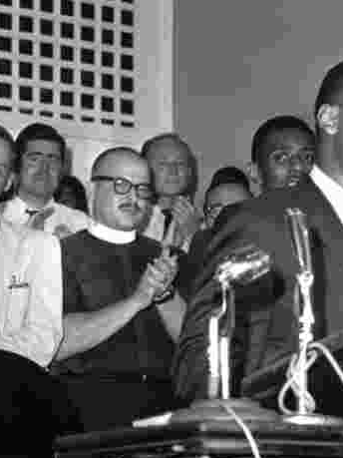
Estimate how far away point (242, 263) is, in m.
2.967
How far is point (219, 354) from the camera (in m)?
2.885
